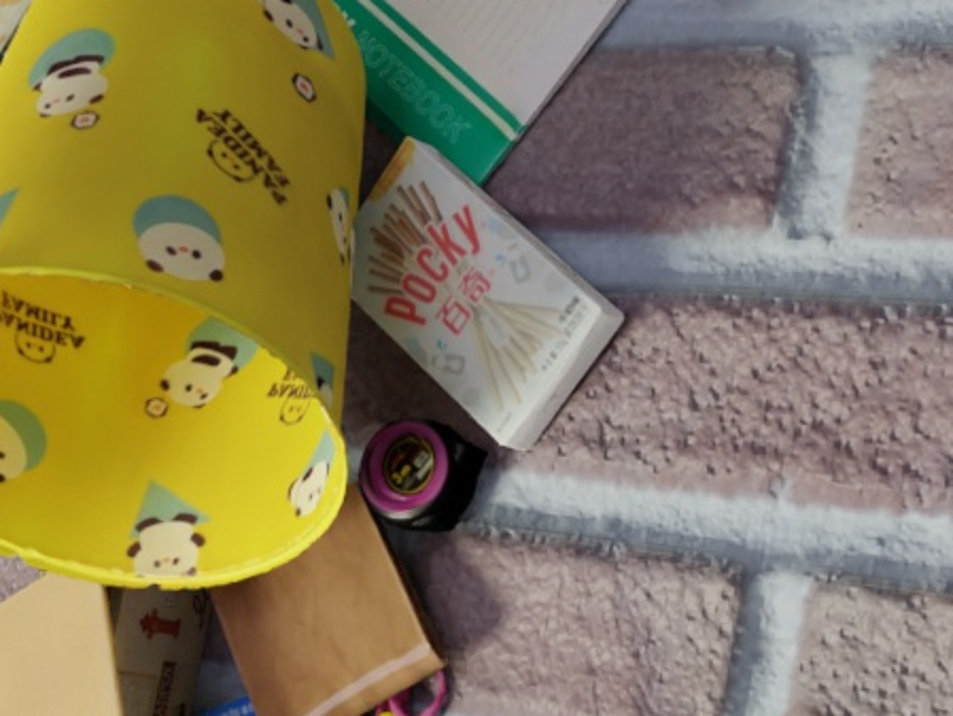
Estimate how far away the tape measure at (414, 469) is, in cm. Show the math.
Endpoints: (358, 474), (481, 474)
Real span: about 6.2 cm
Span in the image = 481 - 358 = 123 px
Focal length: about 1950 px
Depth = focal length * real span / span in the image = 1950 * 6.2 / 123 = 98.3 cm
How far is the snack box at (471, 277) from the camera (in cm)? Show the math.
Endpoints: (361, 206), (573, 392)
Real span: about 14.2 cm
Span in the image = sqrt((573 - 361)^2 + (392 - 206)^2) = 282 px
Depth = focal length * real span / span in the image = 1950 * 14.2 / 282 = 98.2 cm
